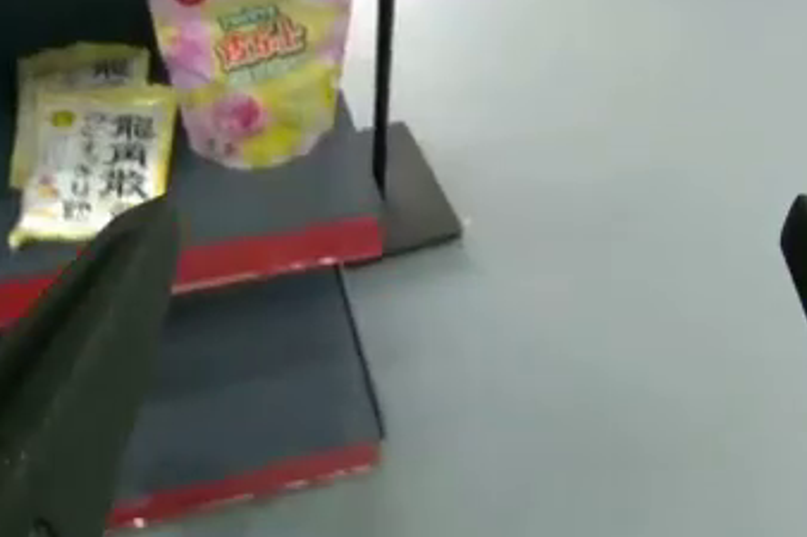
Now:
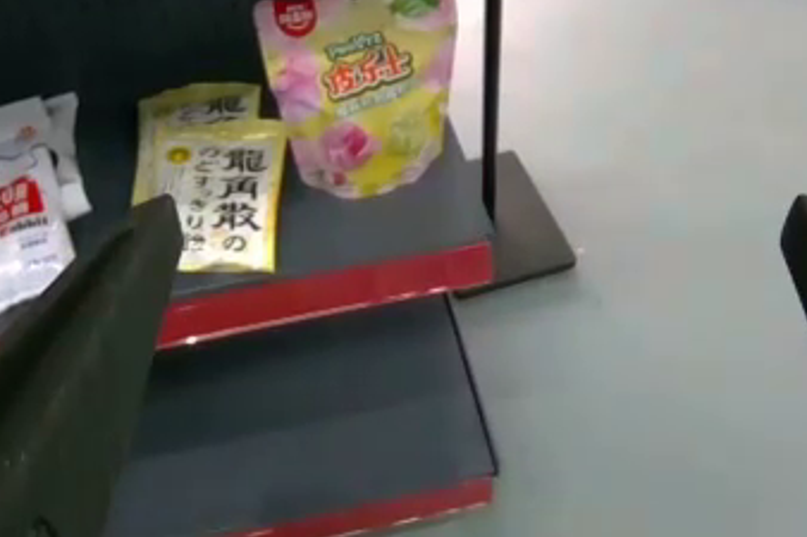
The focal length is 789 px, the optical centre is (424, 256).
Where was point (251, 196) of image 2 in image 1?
[140, 164]
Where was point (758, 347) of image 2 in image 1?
[627, 316]
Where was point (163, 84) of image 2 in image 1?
[42, 42]
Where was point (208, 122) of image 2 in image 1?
[94, 86]
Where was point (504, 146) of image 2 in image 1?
[395, 118]
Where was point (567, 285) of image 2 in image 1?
[454, 255]
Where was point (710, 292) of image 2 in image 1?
[586, 264]
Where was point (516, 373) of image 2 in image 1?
[403, 342]
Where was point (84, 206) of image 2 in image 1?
out of view
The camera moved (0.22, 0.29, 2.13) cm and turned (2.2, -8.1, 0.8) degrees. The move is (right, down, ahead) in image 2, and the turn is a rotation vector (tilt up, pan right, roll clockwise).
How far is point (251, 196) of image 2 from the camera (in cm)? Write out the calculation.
Same point in image 1: (140, 164)
Lens distortion: small
Without the rotation = (140, 164) rotated by (-2.2, 8.1, -0.8) degrees = (260, 201)
Disparity in x = 260 - 251 = 9 px, too small to triangulate
Estimated depth ≈ 73.9 cm
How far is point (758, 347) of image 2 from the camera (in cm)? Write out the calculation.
Same point in image 1: (627, 316)
Lens distortion: small
Without the rotation = (627, 316) rotated by (-2.2, 8.1, -0.8) degrees = (753, 346)
Disparity in x = 753 - 758 = -5 px, too small to triangulate
Estimated depth ≈ 127.2 cm
